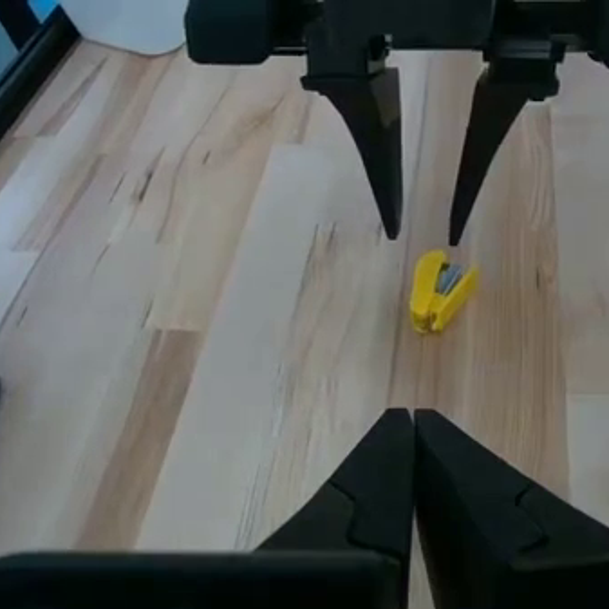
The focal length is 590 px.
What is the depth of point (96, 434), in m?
0.281
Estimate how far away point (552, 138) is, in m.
0.346
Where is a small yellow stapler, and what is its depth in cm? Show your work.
Pixel: (441, 279)
Endpoints: (419, 332), (451, 265)
Span in the image = sqrt((451 - 419)^2 + (332 - 265)^2) = 74 px
Real span: about 3.7 cm
Distance from the camera = focal length * real span / span in the image = 590 * 3.7 / 74 = 29.5 cm
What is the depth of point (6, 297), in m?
0.346
